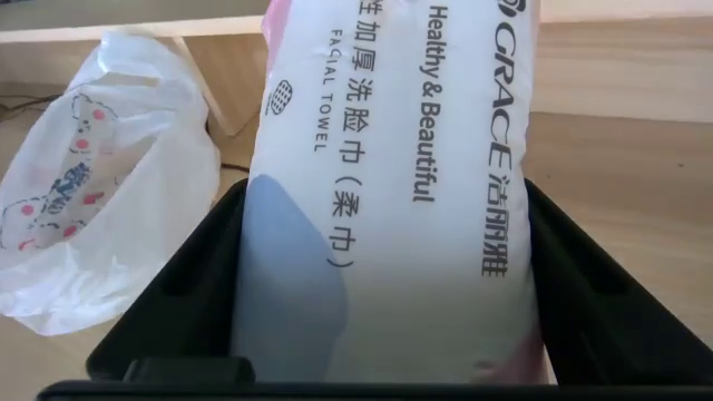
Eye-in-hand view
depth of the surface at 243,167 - 0.494 m
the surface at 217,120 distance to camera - 0.536 m
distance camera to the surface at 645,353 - 0.064 m
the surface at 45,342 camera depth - 0.367 m
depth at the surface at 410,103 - 0.087 m
